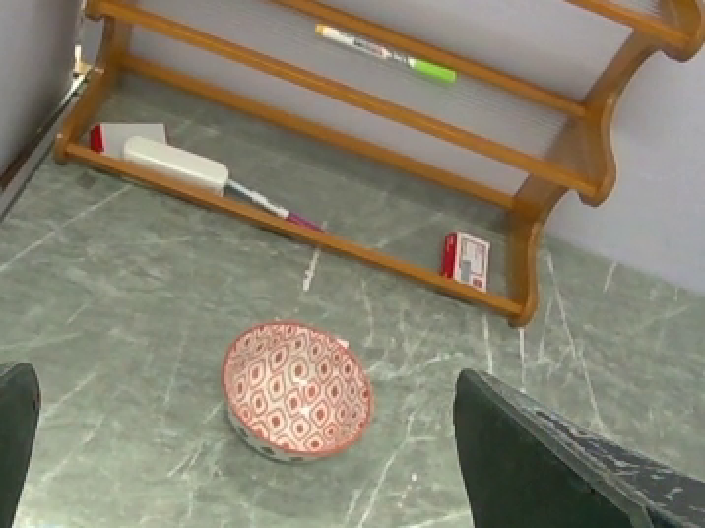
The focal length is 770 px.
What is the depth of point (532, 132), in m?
0.804
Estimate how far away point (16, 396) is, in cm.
14.0
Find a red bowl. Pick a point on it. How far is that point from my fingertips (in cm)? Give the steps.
Where the fingertips would meet: pixel (256, 386), depth ≈ 14.9 cm
Red bowl: pixel (298, 387), depth ≈ 63.2 cm
Forward = object depth − fingertip depth = 63.2 − 14.9 = 48.3 cm
Right of the fingertips ≈ 3.8 cm
Down from the fingertips ≈ 6.1 cm
Distance = √(forward² + right² + down²) = √(48.3² + 3.8² + 6.1²) = 48.8 cm
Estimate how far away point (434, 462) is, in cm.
64.3
